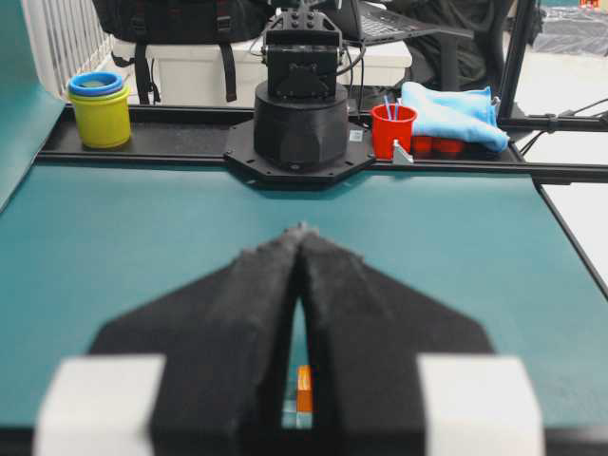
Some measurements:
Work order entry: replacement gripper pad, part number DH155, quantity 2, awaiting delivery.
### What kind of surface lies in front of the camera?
It is a flat, teal-green tabletop with a dark frame around its edge.

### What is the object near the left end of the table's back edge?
It is a yellow cup with a blue cup or rim nested in its top.

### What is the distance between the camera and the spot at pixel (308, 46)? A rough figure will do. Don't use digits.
Fifty-one centimetres

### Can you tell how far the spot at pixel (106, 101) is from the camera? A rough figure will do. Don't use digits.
Fifty-nine centimetres

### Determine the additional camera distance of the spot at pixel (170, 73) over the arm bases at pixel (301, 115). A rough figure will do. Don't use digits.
Seventy-five centimetres

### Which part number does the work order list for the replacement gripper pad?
Part number DH155

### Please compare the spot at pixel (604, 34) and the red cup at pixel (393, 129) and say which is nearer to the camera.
The red cup at pixel (393, 129)

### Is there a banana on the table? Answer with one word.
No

